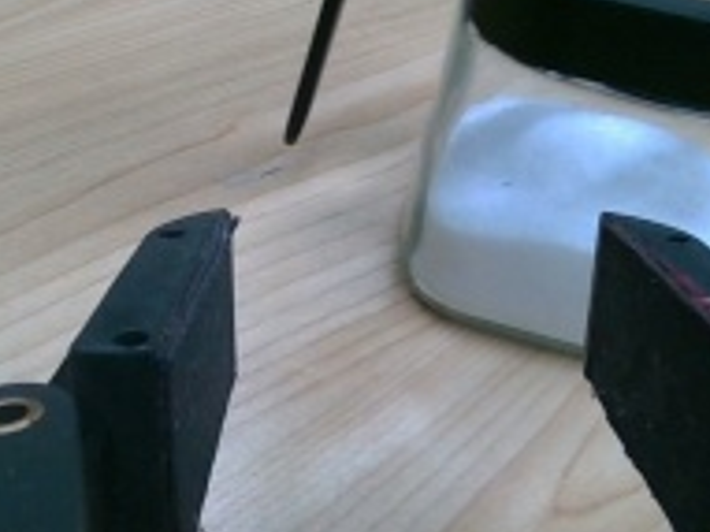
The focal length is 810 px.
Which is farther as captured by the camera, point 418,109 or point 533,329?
point 418,109

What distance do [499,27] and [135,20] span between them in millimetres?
157

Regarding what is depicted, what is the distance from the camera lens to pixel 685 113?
13.3cm

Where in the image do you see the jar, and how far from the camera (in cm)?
(641, 135), 14.0 cm

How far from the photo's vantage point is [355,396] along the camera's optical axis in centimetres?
16.4

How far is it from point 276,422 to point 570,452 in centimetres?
5.8

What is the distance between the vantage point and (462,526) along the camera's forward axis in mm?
148

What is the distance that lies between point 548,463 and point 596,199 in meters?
0.05

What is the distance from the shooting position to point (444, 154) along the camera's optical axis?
0.16m

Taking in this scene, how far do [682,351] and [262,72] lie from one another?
18.6 cm

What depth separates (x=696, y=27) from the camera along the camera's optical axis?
122mm

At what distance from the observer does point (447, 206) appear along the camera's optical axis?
16.6 cm

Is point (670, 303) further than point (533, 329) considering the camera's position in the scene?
No

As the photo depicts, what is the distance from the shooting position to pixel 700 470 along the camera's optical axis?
0.08 m

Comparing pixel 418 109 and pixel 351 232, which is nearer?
pixel 351 232

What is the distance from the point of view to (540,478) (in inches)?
6.20

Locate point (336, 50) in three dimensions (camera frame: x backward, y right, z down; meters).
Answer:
(-0.259, -0.006, -0.070)

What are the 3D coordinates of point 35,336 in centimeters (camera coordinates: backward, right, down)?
(-16.2, -6.5, 1.4)
